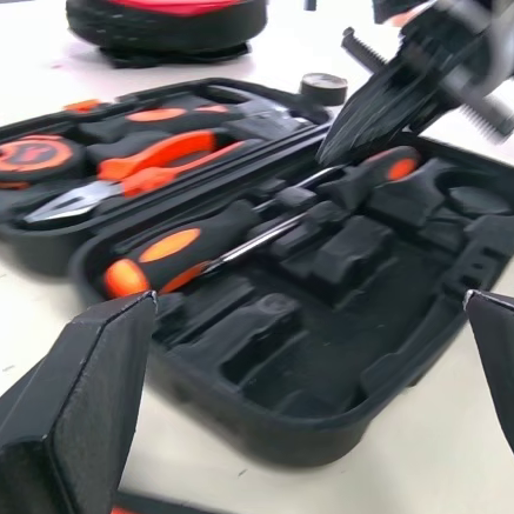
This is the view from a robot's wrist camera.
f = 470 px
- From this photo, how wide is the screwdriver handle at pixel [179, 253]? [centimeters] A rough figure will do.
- about 2 centimeters
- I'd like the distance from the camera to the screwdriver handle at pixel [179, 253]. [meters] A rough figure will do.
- about 0.19 meters
